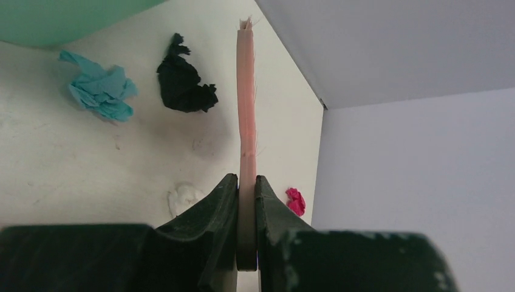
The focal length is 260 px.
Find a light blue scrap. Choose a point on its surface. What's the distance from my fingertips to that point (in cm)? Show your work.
Where the fingertips would meet: pixel (246, 179), depth ≈ 14.9 cm
Light blue scrap: pixel (101, 88), depth ≈ 17.3 cm
Forward = object depth - fingertip depth = 17.3 - 14.9 = 2.4 cm
Right of the fingertips ≈ -9.8 cm
Down from the fingertips ≈ -5.7 cm
Distance = sqrt(forward^2 + right^2 + down^2) = sqrt(2.4^2 + (-9.8)^2 + (-5.7)^2) = 11.6 cm
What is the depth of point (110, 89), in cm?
17.9
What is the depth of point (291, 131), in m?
0.460
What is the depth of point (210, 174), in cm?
28.5
